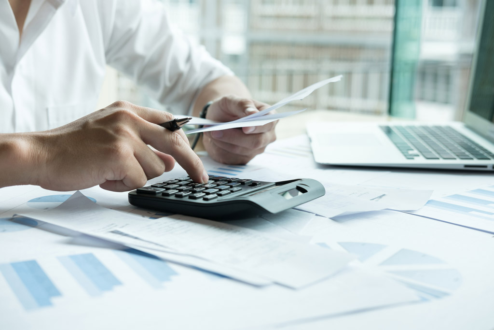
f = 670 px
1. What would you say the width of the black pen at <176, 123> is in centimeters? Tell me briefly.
Around 1 cm, I'd say.
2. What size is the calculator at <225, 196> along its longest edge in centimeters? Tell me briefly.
It measures roughly 16 cm.
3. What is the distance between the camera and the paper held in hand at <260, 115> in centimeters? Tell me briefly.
I'd estimate 68 cm.
